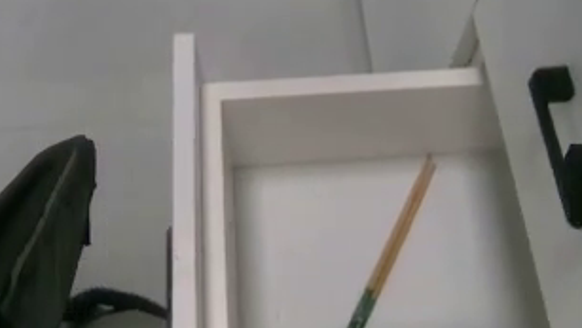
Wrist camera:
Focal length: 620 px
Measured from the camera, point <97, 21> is 123 centimetres away.
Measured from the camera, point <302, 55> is 117 centimetres away.
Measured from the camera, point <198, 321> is 44 centimetres away.
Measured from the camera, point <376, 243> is 64 centimetres away.
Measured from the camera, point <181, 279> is 44 centimetres away.
